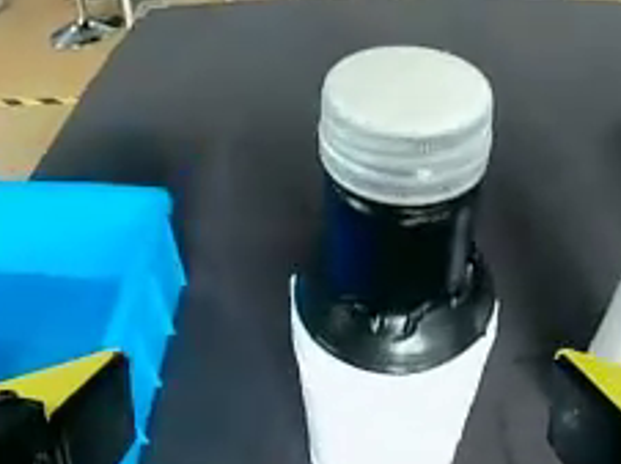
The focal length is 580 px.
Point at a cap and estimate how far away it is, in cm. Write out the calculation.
Location: (408, 113)
Edges: (320, 126), (493, 126)
Span in pixels = 493 - 320 = 173 px
Actual span ≈ 3.7 cm
Depth = focal length * actual span / span in pixels = 580 * 3.7 / 173 = 12.4 cm
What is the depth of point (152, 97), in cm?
50.5
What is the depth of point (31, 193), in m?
0.290
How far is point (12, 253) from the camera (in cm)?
31.5
